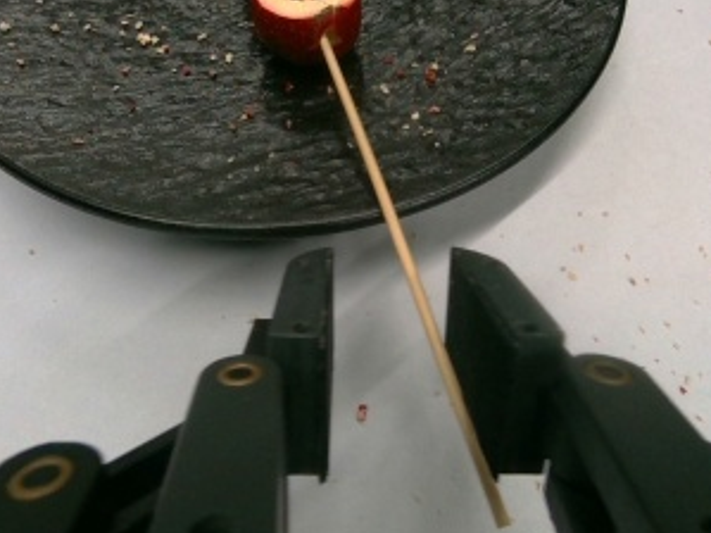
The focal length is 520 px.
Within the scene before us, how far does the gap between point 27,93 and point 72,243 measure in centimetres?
4.0

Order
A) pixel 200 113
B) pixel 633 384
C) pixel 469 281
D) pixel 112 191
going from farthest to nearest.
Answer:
pixel 200 113, pixel 112 191, pixel 469 281, pixel 633 384

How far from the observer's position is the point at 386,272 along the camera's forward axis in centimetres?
13.4

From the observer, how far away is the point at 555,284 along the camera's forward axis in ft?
0.442

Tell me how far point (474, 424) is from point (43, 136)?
11.6 centimetres

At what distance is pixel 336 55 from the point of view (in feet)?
0.463

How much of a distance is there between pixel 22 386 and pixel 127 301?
0.030 meters

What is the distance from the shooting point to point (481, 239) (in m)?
0.139

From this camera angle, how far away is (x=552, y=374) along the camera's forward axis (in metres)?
0.073

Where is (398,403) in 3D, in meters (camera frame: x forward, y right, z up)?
(0.122, 0.010, -0.032)

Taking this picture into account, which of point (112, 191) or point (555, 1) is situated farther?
point (555, 1)

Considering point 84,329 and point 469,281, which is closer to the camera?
point 469,281

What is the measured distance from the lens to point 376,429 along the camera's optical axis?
11.9 centimetres

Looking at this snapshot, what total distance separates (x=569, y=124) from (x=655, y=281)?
5.2cm

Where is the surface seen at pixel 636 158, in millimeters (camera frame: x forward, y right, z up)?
(151, 81, 31)

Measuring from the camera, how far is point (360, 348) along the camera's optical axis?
0.126m

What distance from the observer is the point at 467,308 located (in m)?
0.089
